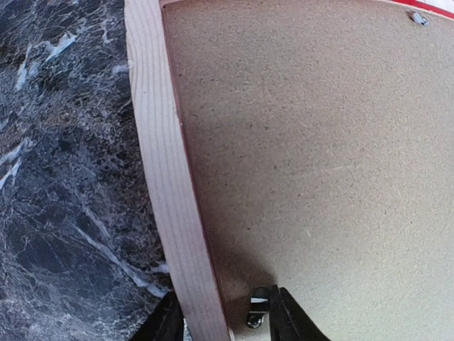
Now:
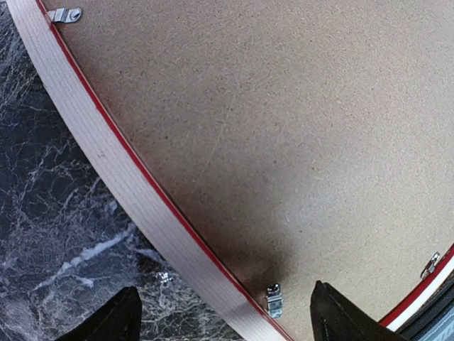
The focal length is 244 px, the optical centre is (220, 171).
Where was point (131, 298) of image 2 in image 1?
on the gripper
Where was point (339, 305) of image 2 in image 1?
on the gripper
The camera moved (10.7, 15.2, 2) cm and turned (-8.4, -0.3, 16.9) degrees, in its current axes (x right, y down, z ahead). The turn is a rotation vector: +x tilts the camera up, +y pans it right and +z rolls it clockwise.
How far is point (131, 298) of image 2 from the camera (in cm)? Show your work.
Same point in image 1: it moves with the camera, so can't triangulate
Estimated depth ≈ 8.4 cm
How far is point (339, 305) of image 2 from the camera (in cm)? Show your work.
Same point in image 1: it moves with the camera, so can't triangulate
Estimated depth ≈ 6.9 cm
